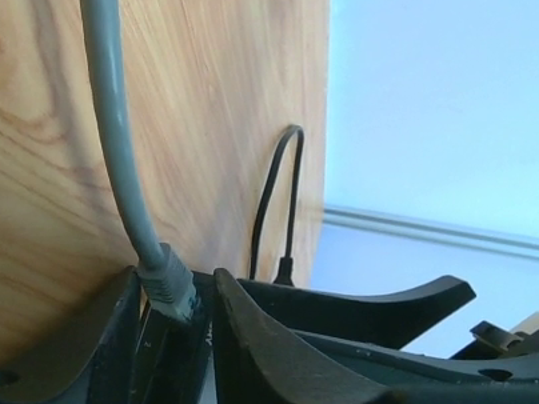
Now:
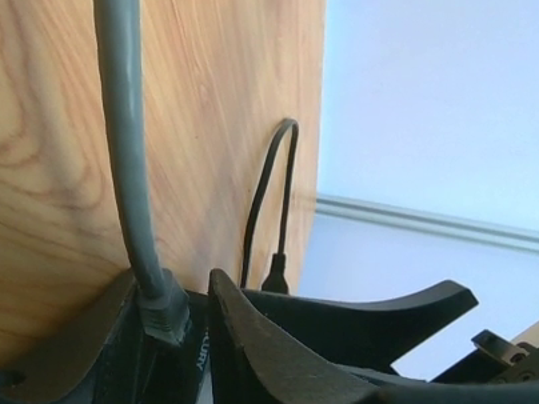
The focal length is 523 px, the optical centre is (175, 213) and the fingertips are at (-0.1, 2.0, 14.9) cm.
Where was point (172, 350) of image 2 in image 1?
[182, 327]
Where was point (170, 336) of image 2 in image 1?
[174, 309]
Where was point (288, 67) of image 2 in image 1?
[293, 74]
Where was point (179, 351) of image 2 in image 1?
[188, 328]
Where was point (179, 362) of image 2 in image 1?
[189, 339]
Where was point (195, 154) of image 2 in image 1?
[205, 150]
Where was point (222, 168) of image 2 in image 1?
[229, 167]
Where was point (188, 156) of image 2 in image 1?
[198, 151]
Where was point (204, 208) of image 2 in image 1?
[213, 203]
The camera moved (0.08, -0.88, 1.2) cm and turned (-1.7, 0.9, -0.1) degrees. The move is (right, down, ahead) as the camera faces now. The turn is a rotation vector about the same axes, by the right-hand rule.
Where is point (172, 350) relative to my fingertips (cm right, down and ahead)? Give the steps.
Match in image 1: (182, 327)
Lens distortion: small
Corrected for the turn = (182, 327) rotated by (1.7, -0.9, 0.1) degrees = (174, 311)
Disparity in y = 311 - 350 = -39 px
Pixels from centre = 311 - 213 = 98 px
Depth = (focal length * move down - pixels from centre * move ahead) / disparity = (523 * (-0.88) - 98 * 1.2) / (-39) = (-460.24 - 117.6) / (-39) = -577.84 / (-39) = 14.8 cm
Right of the camera = (x - centre x) * depth / focal length = (172 - 175) * 14.8 / 523 = -0.1 cm
Down from the camera = (y - centre y) * depth / focal length = (350 - 213) * 14.8 / 523 = 3.9 cm
Offset = (right, down, depth) - fingertips = (-0.1, 3.9, 14.8) - (-0.1, 2.0, 14.9) = (0.0, 1.9, -0.1) cm
Between the fingers? maybe
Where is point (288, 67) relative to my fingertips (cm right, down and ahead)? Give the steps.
Match in image 1: (293, 74)
Lens distortion: small
Corrected for the turn = (293, 74) rotated by (1.7, -0.9, 0.1) degrees = (286, 58)
Disparity in y = 58 - 67 = -9 px, too small to triangulate
Depth by eye ~ 34.1 cm
Right of the camera = (x - centre x) * depth / focal length = (288 - 175) * 34.1 / 523 = 7.4 cm
Down from the camera = (y - centre y) * depth / focal length = (67 - 213) * 34.1 / 523 = -9.5 cm
Offset = (right, down, depth) - fingertips = (7.4, -9.5, 34.1) - (-0.1, 2.0, 14.9) = (7.5, -11.5, 19.2) cm
Between the fingers? no
